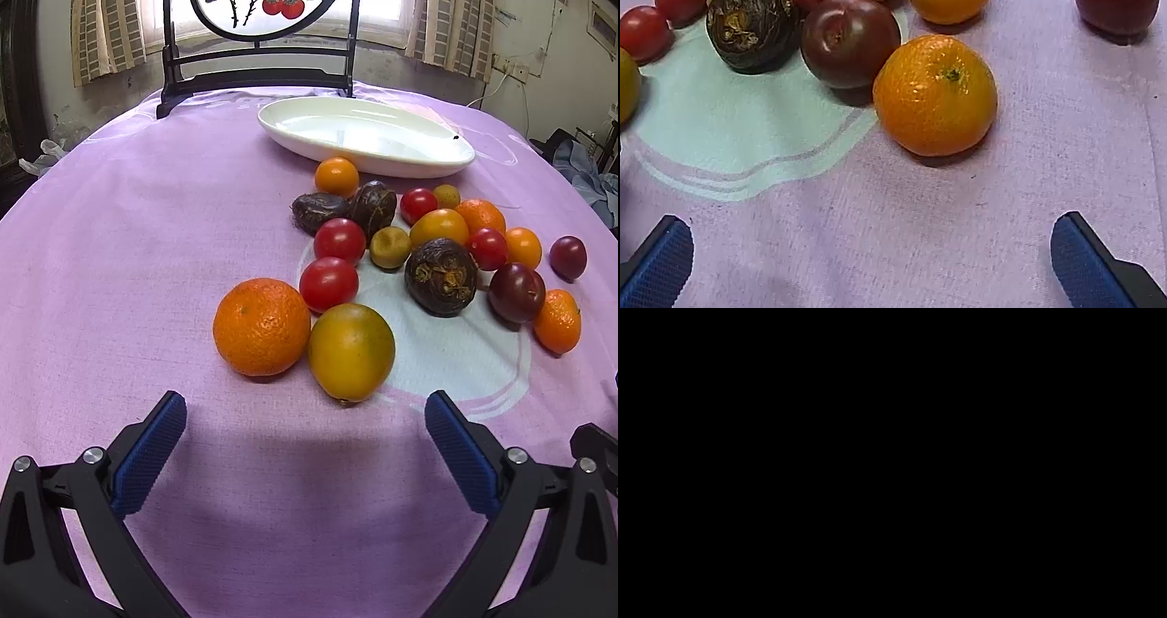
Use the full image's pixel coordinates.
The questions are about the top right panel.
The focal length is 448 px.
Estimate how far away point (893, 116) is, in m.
0.151
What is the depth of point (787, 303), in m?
0.130
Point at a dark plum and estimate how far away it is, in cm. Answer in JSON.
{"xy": [850, 41], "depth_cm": 16.3}
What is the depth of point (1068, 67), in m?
0.179
